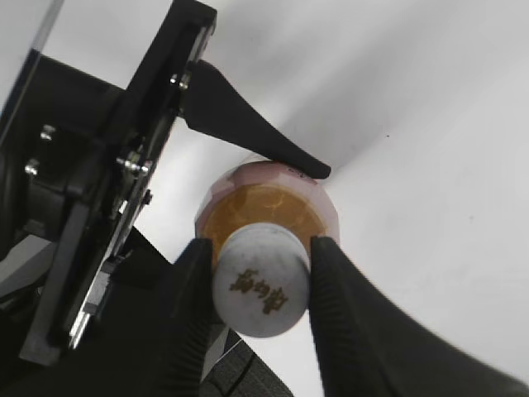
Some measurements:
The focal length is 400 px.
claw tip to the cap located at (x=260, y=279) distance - 8 mm
